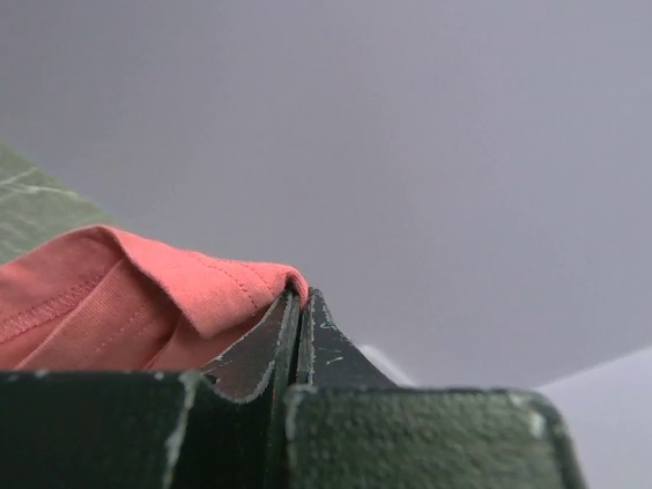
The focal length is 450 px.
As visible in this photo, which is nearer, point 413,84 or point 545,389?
point 413,84

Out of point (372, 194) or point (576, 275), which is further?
point (576, 275)

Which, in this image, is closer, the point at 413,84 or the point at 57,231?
the point at 413,84

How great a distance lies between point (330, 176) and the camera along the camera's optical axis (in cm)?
68.6

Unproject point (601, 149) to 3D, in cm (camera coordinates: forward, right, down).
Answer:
(63.0, 38.6, -13.3)

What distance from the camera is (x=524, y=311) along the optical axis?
2.786 feet

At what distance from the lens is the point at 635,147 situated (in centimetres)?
62.5

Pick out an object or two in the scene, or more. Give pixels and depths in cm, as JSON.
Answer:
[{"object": "cloth", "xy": [128, 298], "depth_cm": 16.9}]

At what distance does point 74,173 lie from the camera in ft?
2.342

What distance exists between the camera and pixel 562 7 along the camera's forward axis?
1.709ft

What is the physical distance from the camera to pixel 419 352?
37.60 inches

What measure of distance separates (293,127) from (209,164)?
0.146 metres

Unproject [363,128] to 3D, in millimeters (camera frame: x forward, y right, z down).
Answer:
(632, 52, -161)

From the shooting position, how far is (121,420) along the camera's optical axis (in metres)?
0.032

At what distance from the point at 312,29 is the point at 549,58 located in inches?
11.63

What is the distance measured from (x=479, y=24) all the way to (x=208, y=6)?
32.6 cm

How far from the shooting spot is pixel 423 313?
873 millimetres

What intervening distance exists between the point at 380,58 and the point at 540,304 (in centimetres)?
54.3
